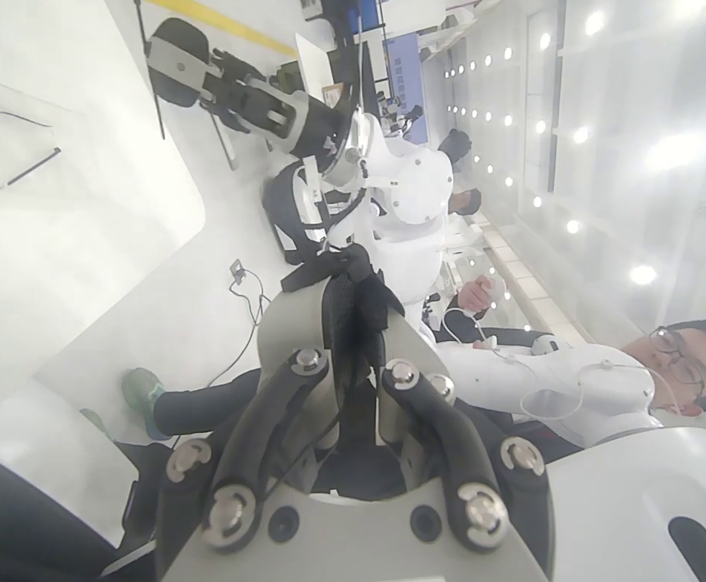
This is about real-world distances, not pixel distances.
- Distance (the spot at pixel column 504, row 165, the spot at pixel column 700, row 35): 3.232 m
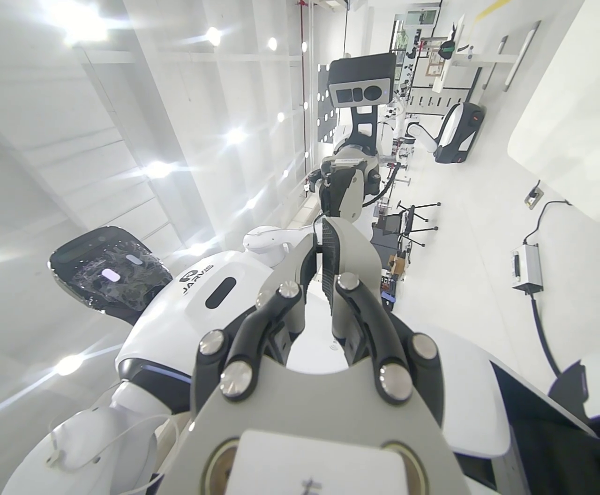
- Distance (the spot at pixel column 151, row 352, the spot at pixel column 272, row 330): 0.377 m
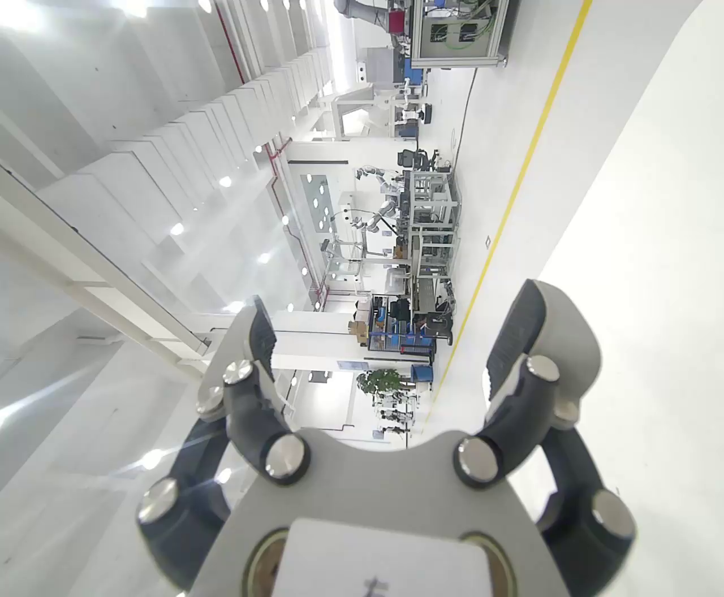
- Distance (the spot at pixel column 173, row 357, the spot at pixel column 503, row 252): 5.803 m
